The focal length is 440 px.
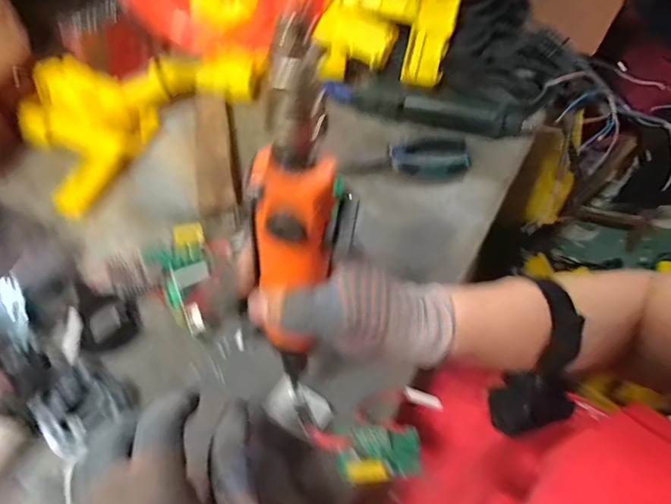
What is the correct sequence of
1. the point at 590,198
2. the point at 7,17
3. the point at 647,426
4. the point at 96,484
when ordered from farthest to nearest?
1. the point at 590,198
2. the point at 7,17
3. the point at 647,426
4. the point at 96,484

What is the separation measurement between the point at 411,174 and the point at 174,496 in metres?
0.395

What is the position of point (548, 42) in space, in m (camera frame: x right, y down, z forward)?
(0.278, -0.273, 0.570)

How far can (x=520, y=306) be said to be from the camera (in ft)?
0.983

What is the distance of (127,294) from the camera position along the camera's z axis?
1.302 feet

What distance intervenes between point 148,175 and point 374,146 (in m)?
0.262

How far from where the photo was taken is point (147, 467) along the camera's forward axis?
203mm

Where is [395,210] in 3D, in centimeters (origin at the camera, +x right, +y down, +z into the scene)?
(6.6, -4.6, 48.1)

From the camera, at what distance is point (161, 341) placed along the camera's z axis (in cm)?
39.3

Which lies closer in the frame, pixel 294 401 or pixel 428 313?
pixel 428 313

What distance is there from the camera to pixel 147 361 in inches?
15.06

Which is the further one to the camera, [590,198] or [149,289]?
[590,198]

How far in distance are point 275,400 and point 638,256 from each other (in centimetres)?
147.1

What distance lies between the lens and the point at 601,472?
26.2cm

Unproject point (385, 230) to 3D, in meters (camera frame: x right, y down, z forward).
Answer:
(0.053, -0.023, 0.464)

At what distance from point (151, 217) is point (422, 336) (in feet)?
1.077

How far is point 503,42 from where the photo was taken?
0.578 metres

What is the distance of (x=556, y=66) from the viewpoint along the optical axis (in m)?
0.557

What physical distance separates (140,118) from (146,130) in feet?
0.071

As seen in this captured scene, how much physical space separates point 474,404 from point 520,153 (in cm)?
30.6

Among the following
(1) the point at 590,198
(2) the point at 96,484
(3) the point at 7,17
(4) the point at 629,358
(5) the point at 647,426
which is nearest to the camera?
(2) the point at 96,484

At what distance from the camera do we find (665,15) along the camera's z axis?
92.4 centimetres

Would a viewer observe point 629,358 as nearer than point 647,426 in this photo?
No
